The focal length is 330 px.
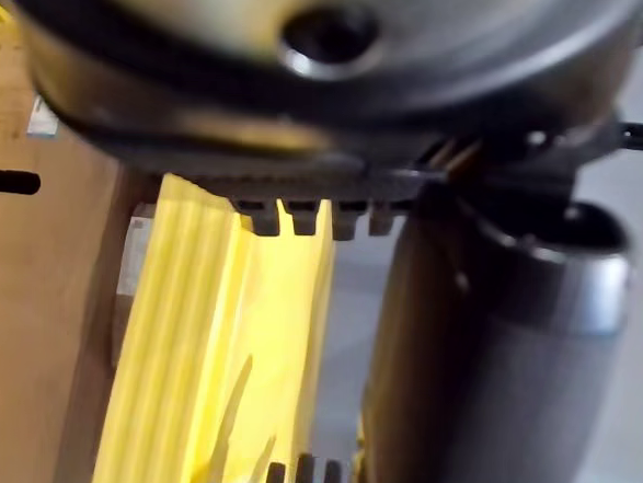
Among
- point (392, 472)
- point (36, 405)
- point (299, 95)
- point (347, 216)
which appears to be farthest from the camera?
point (36, 405)

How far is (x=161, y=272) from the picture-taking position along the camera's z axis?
17.0cm

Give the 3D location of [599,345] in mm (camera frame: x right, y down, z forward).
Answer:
(41, 15, 46)

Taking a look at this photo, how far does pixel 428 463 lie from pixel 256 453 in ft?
0.693

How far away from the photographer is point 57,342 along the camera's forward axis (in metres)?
0.396

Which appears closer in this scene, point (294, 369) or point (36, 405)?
point (294, 369)

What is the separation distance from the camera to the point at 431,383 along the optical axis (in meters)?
0.056

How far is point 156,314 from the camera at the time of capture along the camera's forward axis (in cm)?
16.7

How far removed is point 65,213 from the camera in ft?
1.355

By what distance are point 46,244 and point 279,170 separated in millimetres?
490

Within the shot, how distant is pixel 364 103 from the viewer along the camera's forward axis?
0.043 m

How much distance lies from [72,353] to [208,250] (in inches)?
14.22

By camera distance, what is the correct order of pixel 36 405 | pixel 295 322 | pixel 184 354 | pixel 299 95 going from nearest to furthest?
pixel 299 95
pixel 184 354
pixel 295 322
pixel 36 405

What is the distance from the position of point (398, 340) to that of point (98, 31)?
6.5cm

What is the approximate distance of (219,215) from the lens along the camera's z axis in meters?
0.165

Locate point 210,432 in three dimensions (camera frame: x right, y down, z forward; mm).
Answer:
(-57, 98, 162)

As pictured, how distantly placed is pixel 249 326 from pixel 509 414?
0.529ft

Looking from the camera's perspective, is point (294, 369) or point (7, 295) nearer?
point (294, 369)

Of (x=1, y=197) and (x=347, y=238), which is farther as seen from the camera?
(x=1, y=197)

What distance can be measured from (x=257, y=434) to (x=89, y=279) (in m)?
0.309

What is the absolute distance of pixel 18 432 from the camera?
0.392 m

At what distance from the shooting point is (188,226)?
0.551 ft

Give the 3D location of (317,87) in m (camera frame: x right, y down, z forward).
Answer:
(-0.001, -0.019, 0.043)
